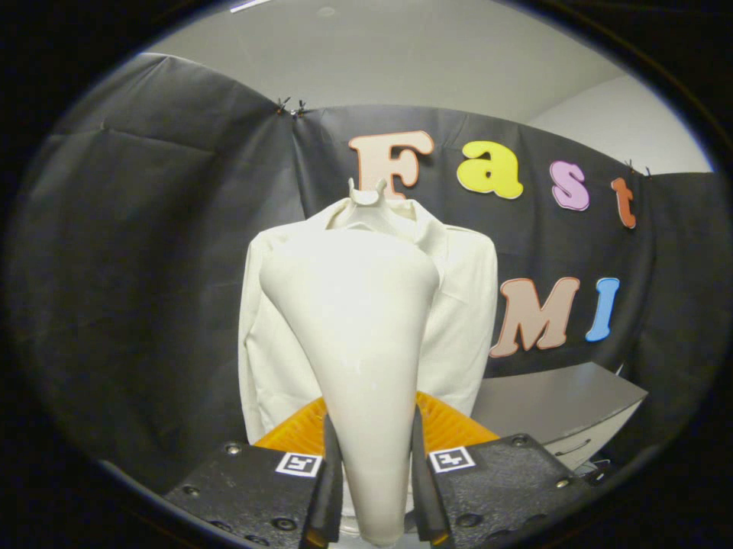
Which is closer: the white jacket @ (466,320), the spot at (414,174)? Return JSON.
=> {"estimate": "white jacket @ (466,320)"}
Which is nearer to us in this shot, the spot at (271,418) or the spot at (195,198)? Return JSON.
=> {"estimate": "spot at (271,418)"}
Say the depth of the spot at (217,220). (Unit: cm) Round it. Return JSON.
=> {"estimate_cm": 53}
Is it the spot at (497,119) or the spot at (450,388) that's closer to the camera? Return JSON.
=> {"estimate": "spot at (450,388)"}
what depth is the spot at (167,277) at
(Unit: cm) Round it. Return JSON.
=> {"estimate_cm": 42}
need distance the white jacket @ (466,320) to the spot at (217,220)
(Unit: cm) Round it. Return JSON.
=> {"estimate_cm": 61}
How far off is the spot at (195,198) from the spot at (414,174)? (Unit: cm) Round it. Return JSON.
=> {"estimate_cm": 64}
